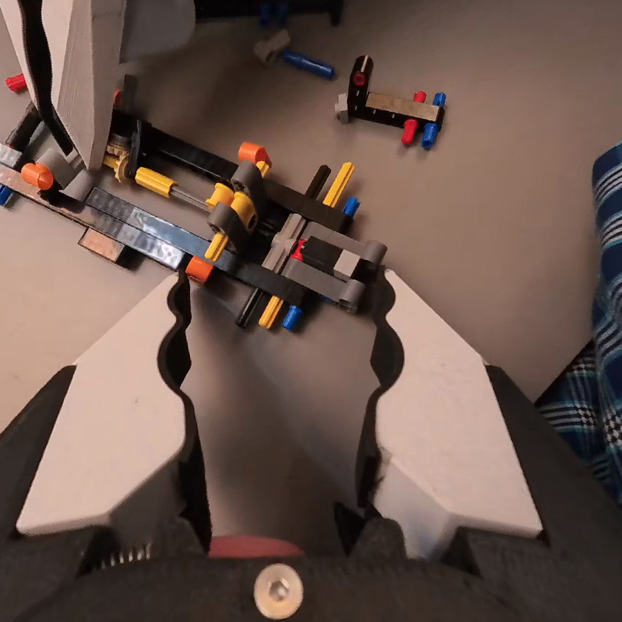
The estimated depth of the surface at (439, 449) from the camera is 7 centimetres.
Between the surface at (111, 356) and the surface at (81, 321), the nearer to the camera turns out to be the surface at (111, 356).
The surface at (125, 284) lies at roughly 16 centimetres from the camera.
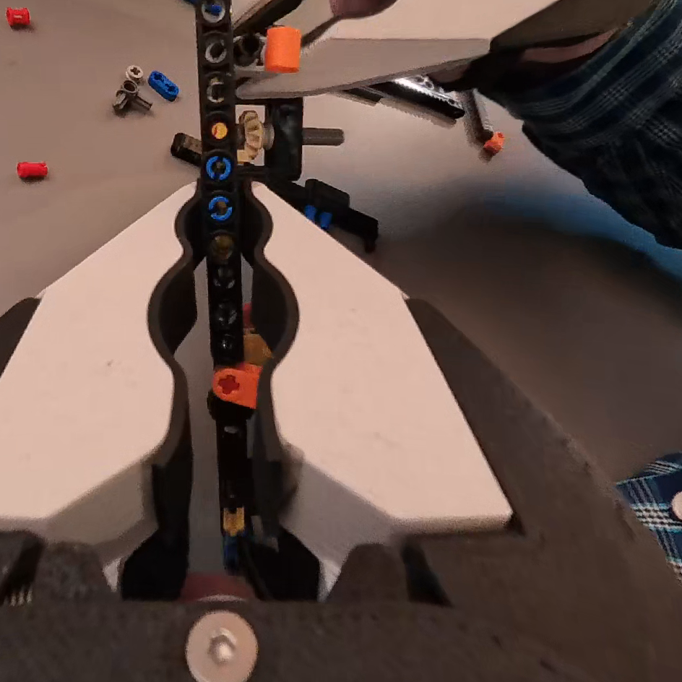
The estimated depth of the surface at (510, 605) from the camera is 7 centimetres.
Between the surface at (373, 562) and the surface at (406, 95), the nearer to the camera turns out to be the surface at (373, 562).
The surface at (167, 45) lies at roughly 25 centimetres from the camera.
